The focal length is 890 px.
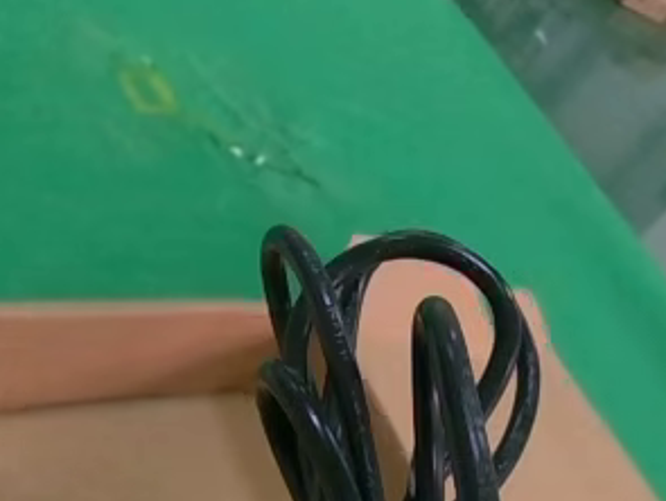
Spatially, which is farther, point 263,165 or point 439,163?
point 439,163

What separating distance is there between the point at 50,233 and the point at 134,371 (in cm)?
9.6

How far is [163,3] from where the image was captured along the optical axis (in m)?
0.60

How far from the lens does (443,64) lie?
776 mm

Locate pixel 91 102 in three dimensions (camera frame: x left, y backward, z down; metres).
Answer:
(0.133, -0.485, -0.081)

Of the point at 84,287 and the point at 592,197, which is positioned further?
the point at 592,197

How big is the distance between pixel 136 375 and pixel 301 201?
203mm

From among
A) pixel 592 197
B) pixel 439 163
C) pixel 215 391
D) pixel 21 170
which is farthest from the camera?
pixel 592 197

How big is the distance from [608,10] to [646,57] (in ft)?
1.21

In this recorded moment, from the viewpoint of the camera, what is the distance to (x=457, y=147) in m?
0.68

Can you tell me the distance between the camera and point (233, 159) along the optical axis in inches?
20.34

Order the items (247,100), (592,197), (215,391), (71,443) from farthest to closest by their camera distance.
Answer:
(592,197)
(247,100)
(215,391)
(71,443)

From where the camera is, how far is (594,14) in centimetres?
420.6

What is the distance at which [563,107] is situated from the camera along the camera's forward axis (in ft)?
10.57

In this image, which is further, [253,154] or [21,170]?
[253,154]

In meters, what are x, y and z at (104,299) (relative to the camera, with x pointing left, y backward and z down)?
(0.102, -0.392, 0.022)

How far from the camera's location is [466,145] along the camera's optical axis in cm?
69.2

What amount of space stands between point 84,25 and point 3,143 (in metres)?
0.14

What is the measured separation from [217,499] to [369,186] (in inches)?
10.94

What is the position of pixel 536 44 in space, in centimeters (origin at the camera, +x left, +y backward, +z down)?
(-80.2, -353.7, -81.7)

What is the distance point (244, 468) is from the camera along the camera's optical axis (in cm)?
36.3

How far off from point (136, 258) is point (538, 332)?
0.26 metres

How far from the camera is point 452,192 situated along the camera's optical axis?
0.63 m
